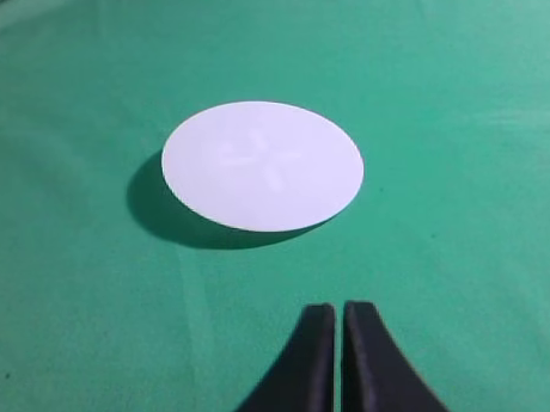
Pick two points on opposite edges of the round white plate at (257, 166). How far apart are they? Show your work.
True size ≈ 11.6 cm
Opposite edges: (163, 166), (362, 166)
Size in pixels = 362 - 163 = 199 px
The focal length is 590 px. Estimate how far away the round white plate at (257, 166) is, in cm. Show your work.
Distance from the camera = focal length · true size / size in pixels = 590 · 11.6 / 199 = 34.4 cm
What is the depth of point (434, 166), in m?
0.353
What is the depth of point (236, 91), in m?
0.422
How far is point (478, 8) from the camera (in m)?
0.519
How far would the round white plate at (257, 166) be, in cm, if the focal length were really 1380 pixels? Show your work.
Distance from the camera = focal length · true size / size in pixels = 1380 · 11.6 / 199 = 80.4 cm
